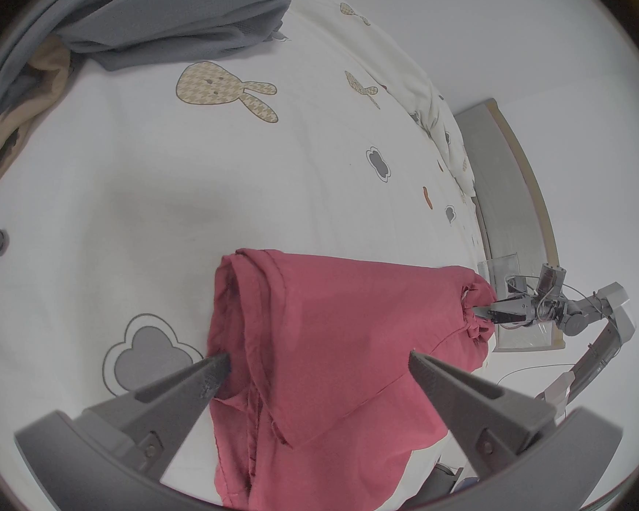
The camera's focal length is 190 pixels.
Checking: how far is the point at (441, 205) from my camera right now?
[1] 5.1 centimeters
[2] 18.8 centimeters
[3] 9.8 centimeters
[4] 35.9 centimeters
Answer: 4
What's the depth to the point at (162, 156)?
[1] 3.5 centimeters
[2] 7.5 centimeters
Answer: 2
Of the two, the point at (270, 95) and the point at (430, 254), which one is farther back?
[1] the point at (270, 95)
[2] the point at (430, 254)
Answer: 2
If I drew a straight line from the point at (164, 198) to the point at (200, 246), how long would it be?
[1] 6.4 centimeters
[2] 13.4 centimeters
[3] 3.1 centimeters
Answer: 3
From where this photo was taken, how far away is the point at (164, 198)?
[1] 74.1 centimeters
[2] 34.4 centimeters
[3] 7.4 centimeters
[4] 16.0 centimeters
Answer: 3
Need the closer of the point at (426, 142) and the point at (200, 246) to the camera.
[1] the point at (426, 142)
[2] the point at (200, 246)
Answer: 2
